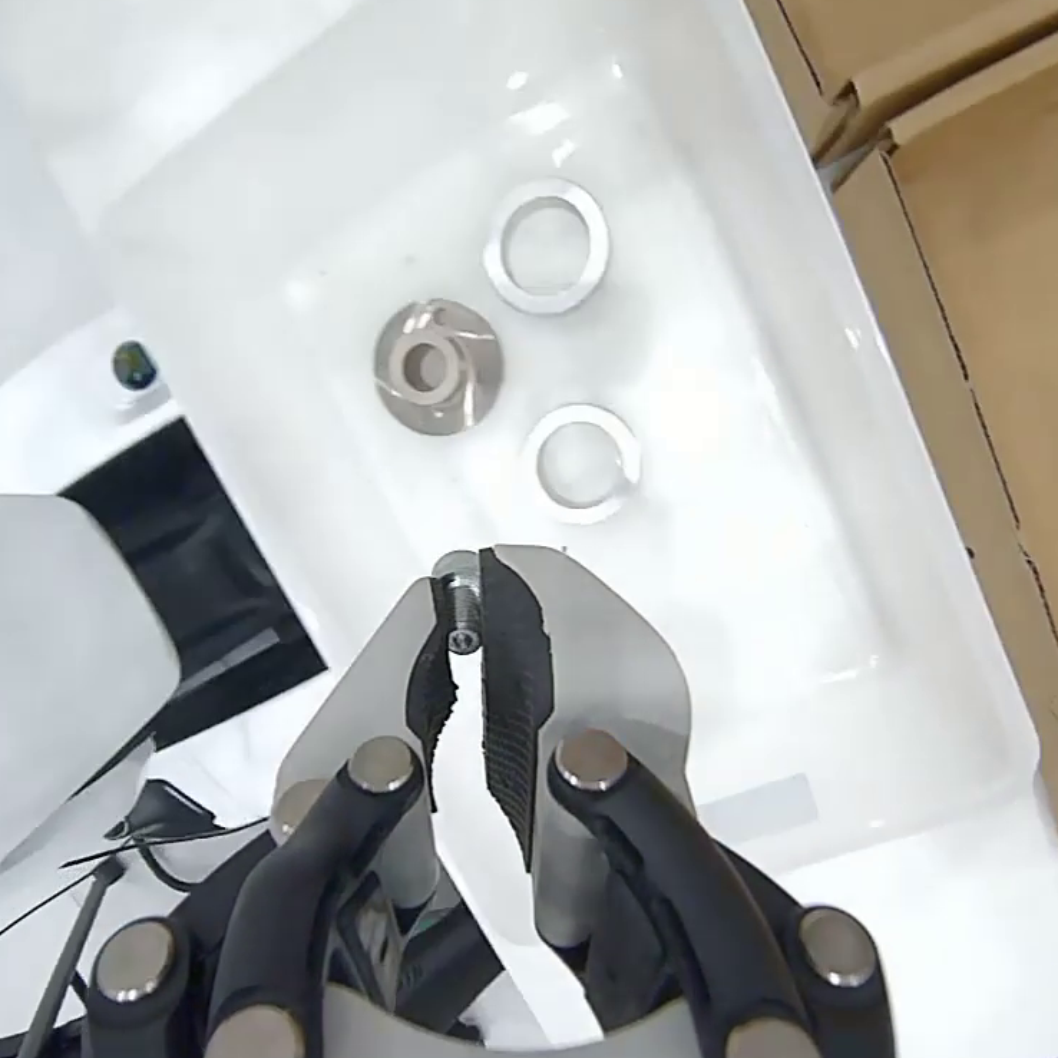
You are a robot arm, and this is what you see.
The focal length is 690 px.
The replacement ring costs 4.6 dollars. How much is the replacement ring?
The replacement ring costs 4.6 dollars.
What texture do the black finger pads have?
The black pads have a ridged, grippy texture.
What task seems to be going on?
A gripper seems to be picking up or placing small parts at a white bin.
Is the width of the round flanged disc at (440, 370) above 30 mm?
Yes
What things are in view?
A gripper holding a bolt, two pale rings, a round metal part with a central hole, a white bin and cardboard boxes are in view.
